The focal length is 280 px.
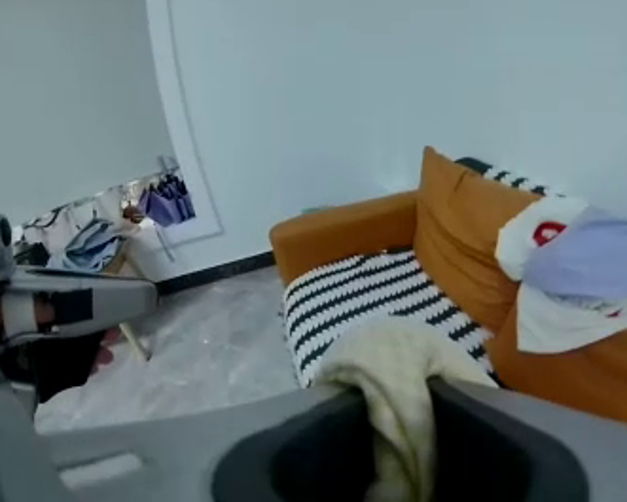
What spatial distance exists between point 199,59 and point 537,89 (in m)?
1.343

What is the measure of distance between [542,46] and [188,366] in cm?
163.3

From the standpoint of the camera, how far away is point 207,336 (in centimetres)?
134.7

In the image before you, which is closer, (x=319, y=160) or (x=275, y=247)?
(x=275, y=247)

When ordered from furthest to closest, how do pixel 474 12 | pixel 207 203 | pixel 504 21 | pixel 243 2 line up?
1. pixel 207 203
2. pixel 243 2
3. pixel 474 12
4. pixel 504 21

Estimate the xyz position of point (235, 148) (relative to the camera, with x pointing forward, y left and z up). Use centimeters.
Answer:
(138.1, 38.9, 48.1)

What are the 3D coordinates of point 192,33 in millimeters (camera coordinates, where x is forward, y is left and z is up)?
(1110, 602, 929)

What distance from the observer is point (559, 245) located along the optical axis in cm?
29.9

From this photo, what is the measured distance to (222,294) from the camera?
1.590 metres

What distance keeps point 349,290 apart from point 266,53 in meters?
1.126

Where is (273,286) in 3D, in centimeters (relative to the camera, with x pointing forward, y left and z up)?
(154.0, 20.9, -18.6)

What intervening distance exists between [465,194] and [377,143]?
940mm

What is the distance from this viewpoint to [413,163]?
46.98 inches

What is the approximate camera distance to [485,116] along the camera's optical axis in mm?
687

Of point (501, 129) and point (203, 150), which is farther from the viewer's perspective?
point (203, 150)

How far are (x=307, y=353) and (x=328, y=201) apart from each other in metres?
1.017

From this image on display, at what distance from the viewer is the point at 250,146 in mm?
1383

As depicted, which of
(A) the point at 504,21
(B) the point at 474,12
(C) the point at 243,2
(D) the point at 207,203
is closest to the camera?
(A) the point at 504,21

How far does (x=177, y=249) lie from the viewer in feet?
5.188

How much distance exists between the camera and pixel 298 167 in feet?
4.780

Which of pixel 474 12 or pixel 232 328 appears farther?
pixel 232 328

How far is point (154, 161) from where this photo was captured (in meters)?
1.503

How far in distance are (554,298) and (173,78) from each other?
157.1cm
